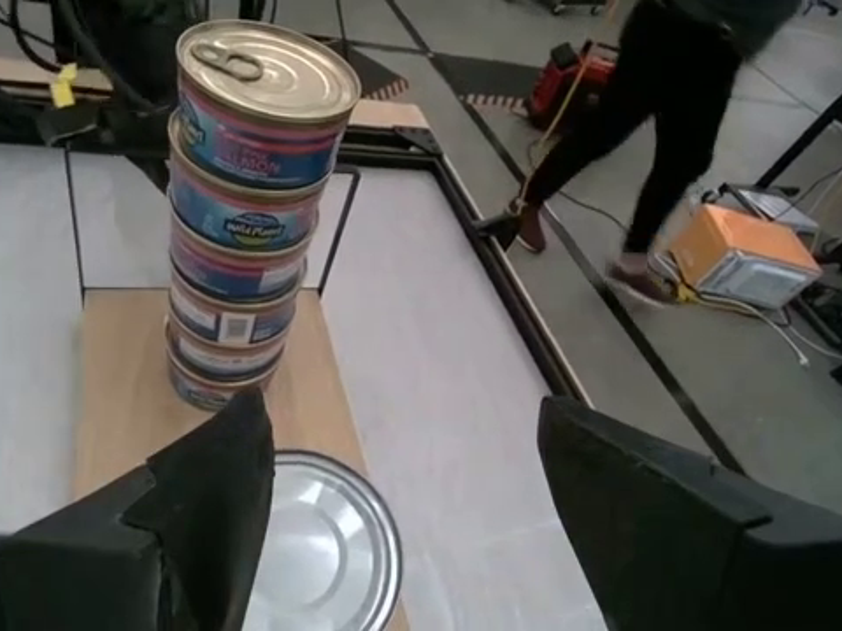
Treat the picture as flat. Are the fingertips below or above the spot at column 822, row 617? Above.
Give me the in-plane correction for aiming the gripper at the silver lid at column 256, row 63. Left 0.060m; up 0.075m.
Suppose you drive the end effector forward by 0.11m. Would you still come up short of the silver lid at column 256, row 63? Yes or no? Yes.
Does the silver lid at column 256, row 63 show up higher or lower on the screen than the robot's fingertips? Higher.
